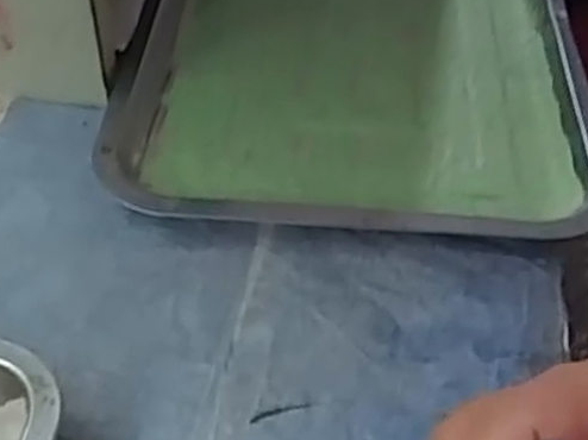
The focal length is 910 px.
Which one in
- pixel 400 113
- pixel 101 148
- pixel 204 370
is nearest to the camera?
pixel 204 370

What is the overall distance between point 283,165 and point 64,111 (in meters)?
0.128

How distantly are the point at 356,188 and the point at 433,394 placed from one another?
0.445 feet

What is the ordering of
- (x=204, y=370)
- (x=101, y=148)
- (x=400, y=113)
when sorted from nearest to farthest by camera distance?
(x=204, y=370) → (x=101, y=148) → (x=400, y=113)

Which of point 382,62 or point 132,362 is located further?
point 382,62

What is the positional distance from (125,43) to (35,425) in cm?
25.0

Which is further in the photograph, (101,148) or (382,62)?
(382,62)

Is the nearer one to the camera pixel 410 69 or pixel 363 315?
pixel 363 315

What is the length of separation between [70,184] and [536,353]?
0.782 feet

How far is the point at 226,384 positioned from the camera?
15.27 inches

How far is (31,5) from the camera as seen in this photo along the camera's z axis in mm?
462

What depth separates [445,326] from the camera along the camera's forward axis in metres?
0.406

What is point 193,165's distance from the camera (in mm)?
476

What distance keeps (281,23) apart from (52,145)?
16.4cm

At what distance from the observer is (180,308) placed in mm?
414

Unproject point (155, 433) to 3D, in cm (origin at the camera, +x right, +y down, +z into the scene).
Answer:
(-5.6, 8.6, 37.2)

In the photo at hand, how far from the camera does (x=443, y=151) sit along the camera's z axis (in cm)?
48.8

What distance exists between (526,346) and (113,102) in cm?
24.5

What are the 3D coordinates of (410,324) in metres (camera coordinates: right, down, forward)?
(0.052, 0.046, 0.406)

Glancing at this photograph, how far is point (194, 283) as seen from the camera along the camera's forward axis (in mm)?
424

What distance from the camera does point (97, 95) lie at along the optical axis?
1.640 ft

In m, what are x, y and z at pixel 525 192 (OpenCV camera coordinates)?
(0.119, -0.014, 0.464)

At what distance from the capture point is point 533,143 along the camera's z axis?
48.5 centimetres
